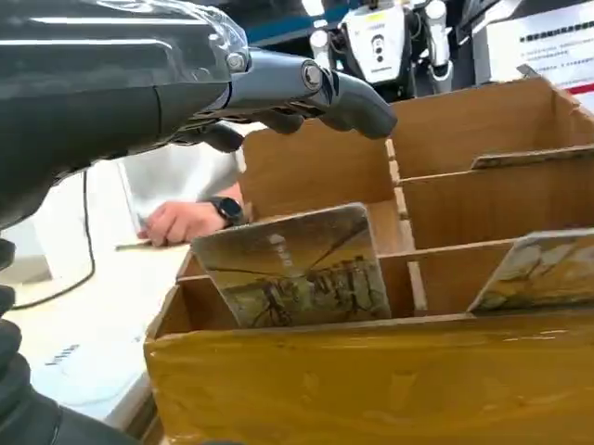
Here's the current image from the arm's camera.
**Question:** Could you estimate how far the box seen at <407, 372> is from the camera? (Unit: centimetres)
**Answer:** Around 12.3 cm.

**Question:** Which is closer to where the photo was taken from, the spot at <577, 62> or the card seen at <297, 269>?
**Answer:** The card seen at <297, 269> sits closer.

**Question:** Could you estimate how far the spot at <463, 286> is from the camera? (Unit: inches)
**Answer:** I'd estimate 5.7 in.

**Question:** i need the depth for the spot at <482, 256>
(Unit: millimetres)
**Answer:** Roughly 142 mm.

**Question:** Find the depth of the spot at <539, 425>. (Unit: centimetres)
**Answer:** Estimated at 12.1 cm.

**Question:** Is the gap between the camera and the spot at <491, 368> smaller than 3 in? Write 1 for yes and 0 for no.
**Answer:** 0

